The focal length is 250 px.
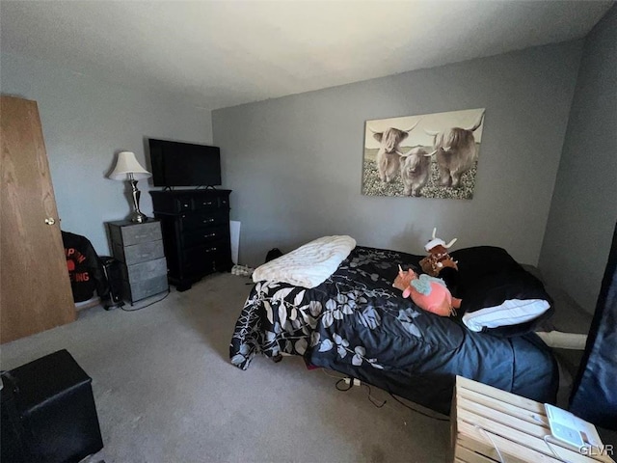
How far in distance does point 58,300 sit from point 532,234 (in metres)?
4.13

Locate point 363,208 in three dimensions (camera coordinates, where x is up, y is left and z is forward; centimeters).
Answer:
(25, -60, 270)

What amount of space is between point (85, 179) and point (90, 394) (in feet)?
7.57

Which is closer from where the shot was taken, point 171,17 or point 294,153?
point 171,17

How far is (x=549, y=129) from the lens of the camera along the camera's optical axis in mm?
1866

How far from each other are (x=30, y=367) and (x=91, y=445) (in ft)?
1.55

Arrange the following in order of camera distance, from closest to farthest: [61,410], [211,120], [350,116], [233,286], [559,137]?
[61,410] < [559,137] < [350,116] < [233,286] < [211,120]

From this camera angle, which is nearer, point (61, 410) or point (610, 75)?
point (61, 410)

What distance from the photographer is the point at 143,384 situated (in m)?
1.64

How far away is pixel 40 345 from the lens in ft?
6.58

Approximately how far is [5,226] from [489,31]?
3782mm

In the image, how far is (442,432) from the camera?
1.35 meters

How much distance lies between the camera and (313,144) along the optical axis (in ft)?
9.48

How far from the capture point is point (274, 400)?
1539 mm

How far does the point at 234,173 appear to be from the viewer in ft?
11.6

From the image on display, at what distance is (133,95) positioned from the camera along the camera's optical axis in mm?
2816

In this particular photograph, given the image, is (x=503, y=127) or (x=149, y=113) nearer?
(x=503, y=127)

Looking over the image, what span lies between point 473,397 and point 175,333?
2182mm

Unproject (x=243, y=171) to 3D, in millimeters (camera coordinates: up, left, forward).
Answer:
(837, 904, 3465)

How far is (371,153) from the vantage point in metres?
2.54

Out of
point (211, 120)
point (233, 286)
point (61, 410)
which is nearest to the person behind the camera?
point (61, 410)

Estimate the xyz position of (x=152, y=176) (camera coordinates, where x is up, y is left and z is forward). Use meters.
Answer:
(0.66, 1.85, 2.96)

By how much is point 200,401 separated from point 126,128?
2.89 metres
